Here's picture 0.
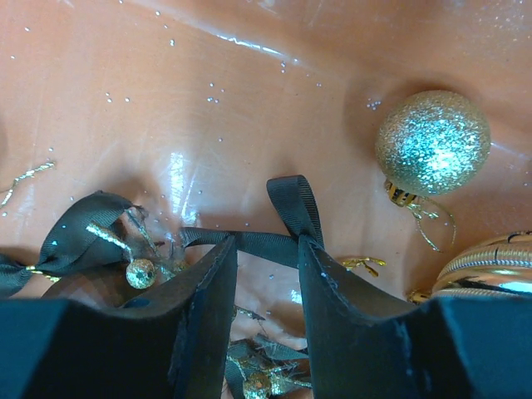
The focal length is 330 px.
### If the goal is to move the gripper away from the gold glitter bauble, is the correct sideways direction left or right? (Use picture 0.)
Left.

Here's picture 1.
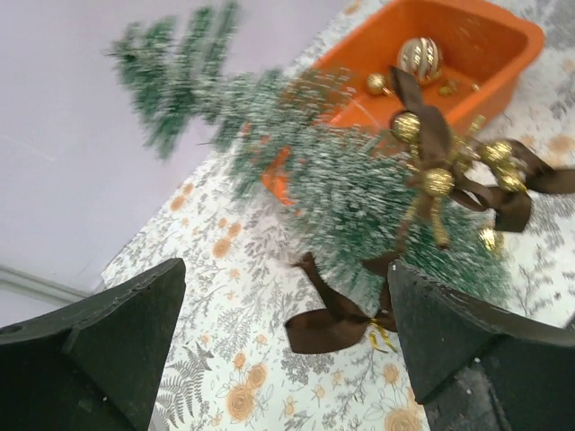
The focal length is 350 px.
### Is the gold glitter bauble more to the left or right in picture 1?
Right.

